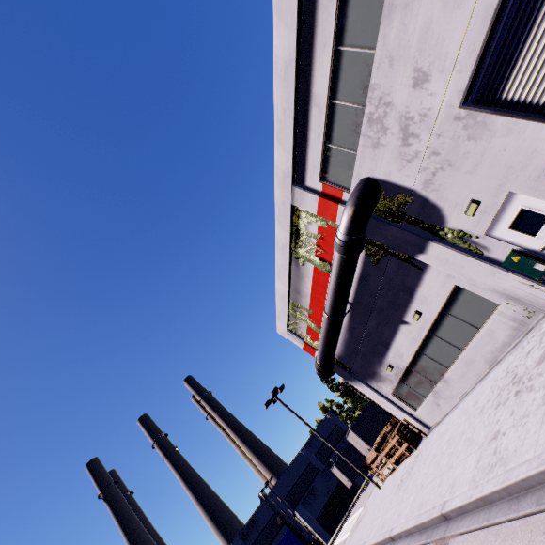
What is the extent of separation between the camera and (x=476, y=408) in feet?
32.3

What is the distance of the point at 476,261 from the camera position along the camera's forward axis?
32.1 ft

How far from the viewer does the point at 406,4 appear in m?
7.80

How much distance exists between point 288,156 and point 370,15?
5.21m

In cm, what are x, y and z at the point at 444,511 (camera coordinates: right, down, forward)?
(421, 582, 725)

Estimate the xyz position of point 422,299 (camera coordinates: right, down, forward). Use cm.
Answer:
(615, 110, 1226)

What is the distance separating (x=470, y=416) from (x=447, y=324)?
3.54 m

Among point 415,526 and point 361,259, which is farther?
point 361,259

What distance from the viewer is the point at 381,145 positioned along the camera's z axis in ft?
33.2

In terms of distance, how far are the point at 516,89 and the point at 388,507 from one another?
17.0m

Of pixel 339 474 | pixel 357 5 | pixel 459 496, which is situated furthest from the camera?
pixel 339 474

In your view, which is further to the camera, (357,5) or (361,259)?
(361,259)

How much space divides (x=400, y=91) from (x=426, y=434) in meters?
16.8

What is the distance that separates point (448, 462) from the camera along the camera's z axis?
9289mm

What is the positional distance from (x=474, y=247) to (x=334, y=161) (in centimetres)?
577

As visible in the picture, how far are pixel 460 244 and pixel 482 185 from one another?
6.72 ft

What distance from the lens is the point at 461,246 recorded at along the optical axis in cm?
1007

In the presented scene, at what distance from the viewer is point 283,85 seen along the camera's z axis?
11.1m

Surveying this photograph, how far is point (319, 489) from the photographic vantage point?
40872mm

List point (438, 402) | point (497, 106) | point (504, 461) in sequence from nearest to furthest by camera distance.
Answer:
point (504, 461), point (497, 106), point (438, 402)

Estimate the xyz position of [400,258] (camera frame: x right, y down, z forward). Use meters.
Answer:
(5.10, -0.53, 11.88)

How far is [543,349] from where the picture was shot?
24.2 ft

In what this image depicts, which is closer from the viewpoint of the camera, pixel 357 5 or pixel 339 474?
pixel 357 5
